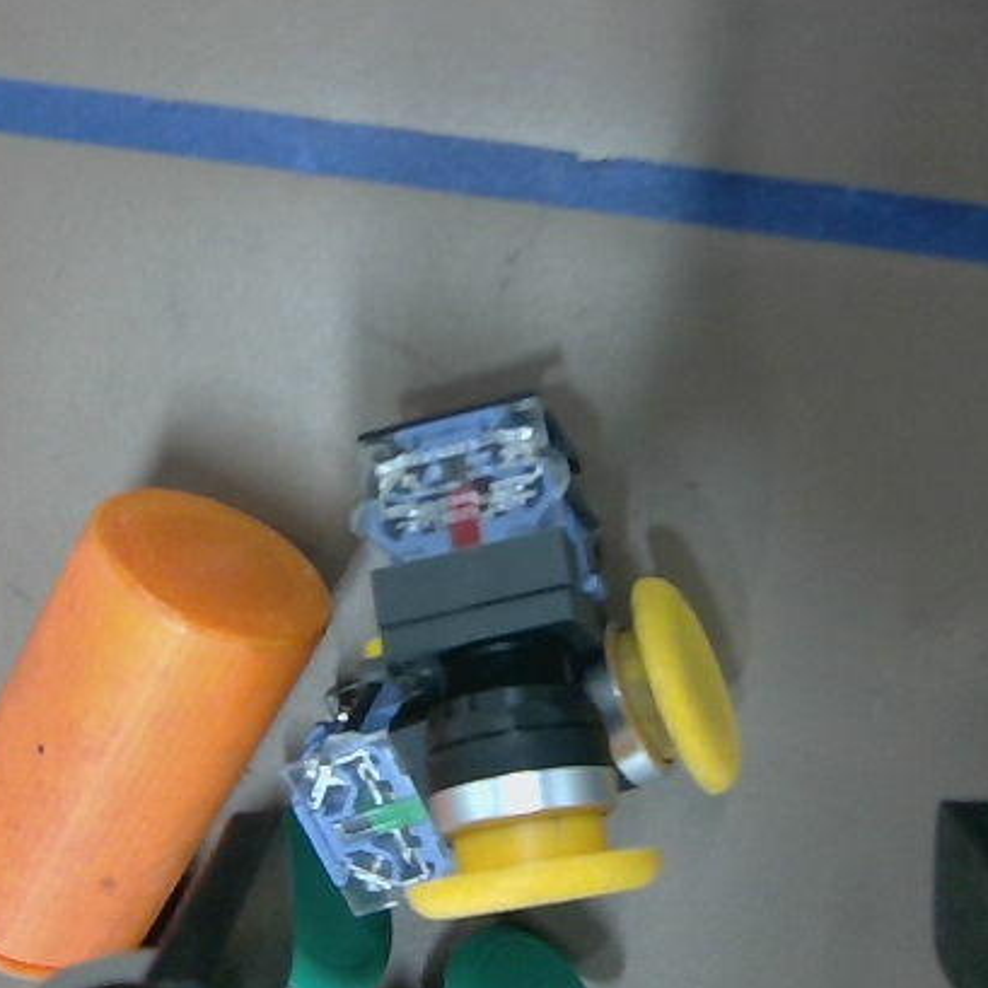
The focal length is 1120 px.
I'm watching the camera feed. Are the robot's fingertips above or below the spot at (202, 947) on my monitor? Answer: The robot's fingertips appear above the spot at (202, 947) in the camera image.
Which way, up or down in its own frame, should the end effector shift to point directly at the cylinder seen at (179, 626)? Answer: It's up in the gripper's frame.
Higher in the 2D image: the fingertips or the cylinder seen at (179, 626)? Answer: The cylinder seen at (179, 626) is higher in the 2D image.
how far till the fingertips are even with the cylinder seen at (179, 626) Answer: About 25 millimeters along the axis.
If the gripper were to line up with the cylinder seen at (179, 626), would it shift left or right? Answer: Left.
